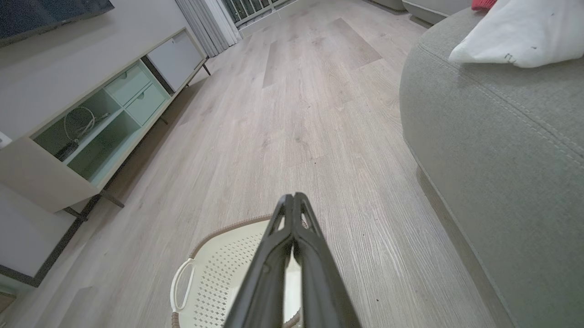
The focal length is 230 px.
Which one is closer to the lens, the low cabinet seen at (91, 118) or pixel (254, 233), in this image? Looks like pixel (254, 233).
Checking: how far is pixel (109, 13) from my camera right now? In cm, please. It's roughly 197.6 cm from the lens.
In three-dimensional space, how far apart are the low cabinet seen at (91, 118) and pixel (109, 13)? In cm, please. Close to 129.1 cm.
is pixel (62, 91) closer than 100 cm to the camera No
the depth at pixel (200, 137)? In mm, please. Depth: 1482 mm.
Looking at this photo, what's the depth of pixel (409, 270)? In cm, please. The camera is 47.3 cm from pixel (409, 270).
